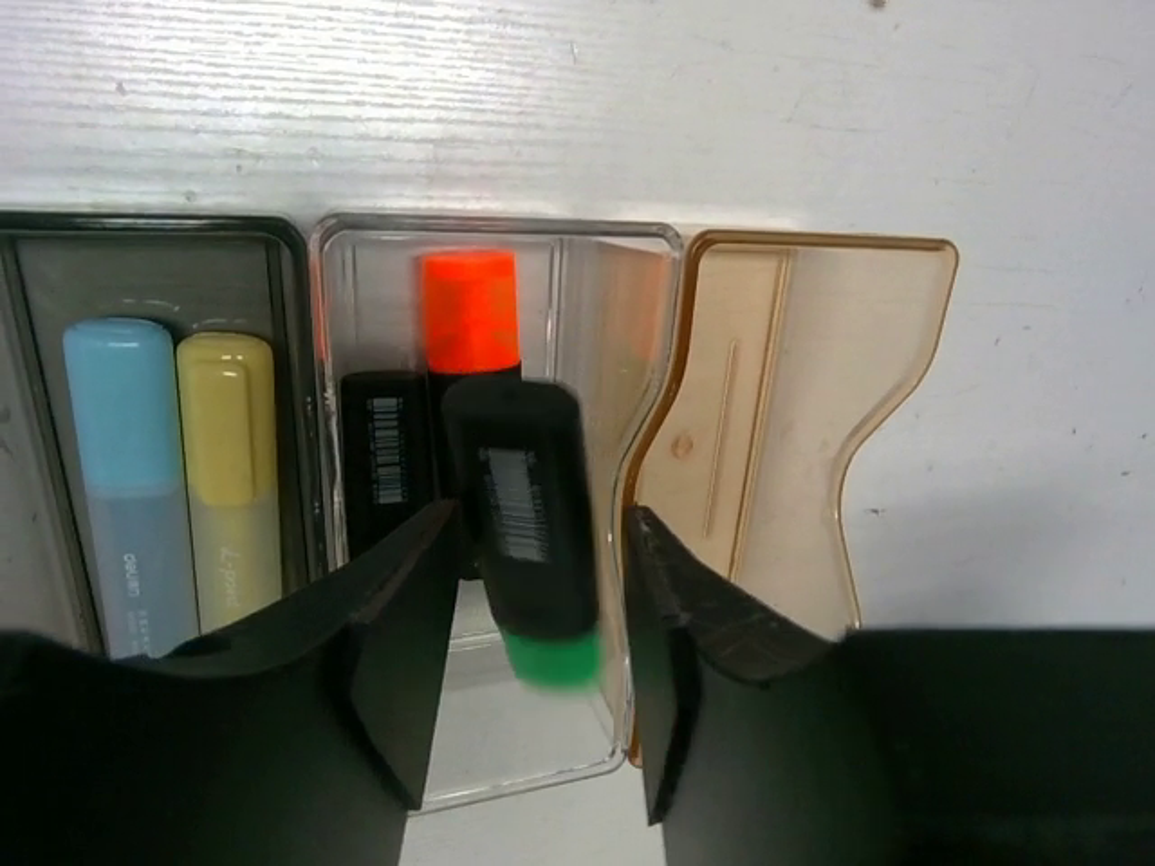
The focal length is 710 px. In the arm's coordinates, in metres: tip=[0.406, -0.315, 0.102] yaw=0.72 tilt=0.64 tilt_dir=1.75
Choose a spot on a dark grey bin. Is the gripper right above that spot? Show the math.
Dark grey bin: at (145, 226)
Where the gripper would land: (538, 519)
Error right in the image ≈ -0.077 m
Error up in the image ≈ 0.057 m
Image right, in the arm's axes = (cos(yaw), sin(yaw)) = (cos(0.72), sin(0.72)) = (0.752, 0.659)
Image up, in the arm's axes = (-sin(yaw), cos(yaw)) = (-0.659, 0.752)
Move = error right * image right + error up * image up = -0.077 * (0.752, 0.659) + 0.057 * (-0.659, 0.752) = (-0.095, -0.008) m
Goal = tip + move = (0.406, -0.315) + (-0.095, -0.008) = (0.311, -0.323) m
Length of the move = sqrt((-0.095)^2 + (-0.008)^2) = 0.095 m
Lined up (within 0.02 m)? 0.095 >= 0.02, so no
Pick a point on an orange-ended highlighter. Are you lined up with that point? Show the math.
Orange-ended highlighter: at (470, 307)
Where the gripper would land: (538, 519)
Error right in the image ≈ 0.001 m
Error up in the image ≈ 0.035 m
Image right, in the arm's axes = (cos(yaw), sin(yaw)) = (cos(0.72), sin(0.72)) = (0.752, 0.659)
Image up, in the arm's axes = (-sin(yaw), cos(yaw)) = (-0.659, 0.752)
Move = error right * image right + error up * image up = 0.001 * (0.752, 0.659) + 0.035 * (-0.659, 0.752) = (-0.022, 0.027) m
Goal = tip + move = (0.406, -0.315) + (-0.022, 0.027) = (0.384, -0.288) m
Length of the move = sqrt((-0.022)^2 + 0.027^2) = 0.035 m
Lined up (within 0.02 m)? 0.035 >= 0.02, so no
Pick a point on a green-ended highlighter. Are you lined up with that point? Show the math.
Green-ended highlighter: at (515, 469)
Where the gripper would land: (538, 519)
Error right in the image ≈ -0.008 m
Error up in the image ≈ 0.016 m
Image right, in the arm's axes = (cos(yaw), sin(yaw)) = (cos(0.72), sin(0.72)) = (0.752, 0.659)
Image up, in the arm's axes = (-sin(yaw), cos(yaw)) = (-0.659, 0.752)
Move = error right * image right + error up * image up = -0.008 * (0.752, 0.659) + 0.016 * (-0.659, 0.752) = (-0.017, 0.007) m
Goal = tip + move = (0.406, -0.315) + (-0.017, 0.007) = (0.389, -0.308) m
Length of the move = sqrt((-0.017)^2 + 0.007^2) = 0.018 m
Lined up (within 0.02 m)? 0.018 < 0.02, so yes
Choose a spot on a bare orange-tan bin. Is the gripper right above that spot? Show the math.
Bare orange-tan bin: at (794, 397)
Where the gripper would land: (538, 519)
Error right in the image ≈ 0.128 m
Error up in the image ≈ -0.010 m (as if seen from straight overhead; perspective puts the point's pixel above the landing spot)
Image right, in the arm's axes = (cos(yaw), sin(yaw)) = (cos(0.72), sin(0.72)) = (0.752, 0.659)
Image up, in the arm's axes = (-sin(yaw), cos(yaw)) = (-0.659, 0.752)
Move = error right * image right + error up * image up = 0.128 * (0.752, 0.659) + (-0.010) * (-0.659, 0.752) = (0.103, 0.077) m
Goal = tip + move = (0.406, -0.315) + (0.103, 0.077) = (0.509, -0.238) m
Length of the move = sqrt(0.103^2 + 0.077^2) = 0.129 m
Lined up (within 0.02 m)? 0.129 >= 0.02, so no
